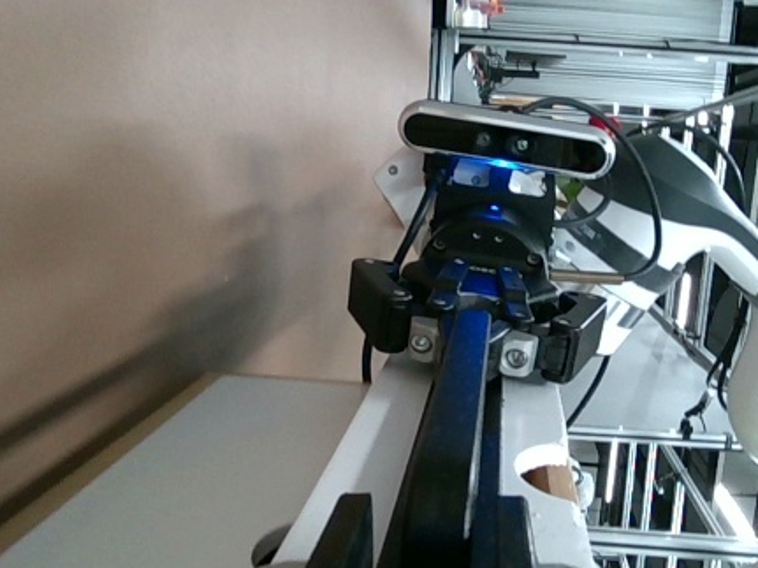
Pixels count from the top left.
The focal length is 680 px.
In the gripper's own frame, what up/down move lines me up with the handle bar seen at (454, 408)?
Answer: up: 29 millimetres
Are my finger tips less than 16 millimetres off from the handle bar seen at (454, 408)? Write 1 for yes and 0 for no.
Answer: 0
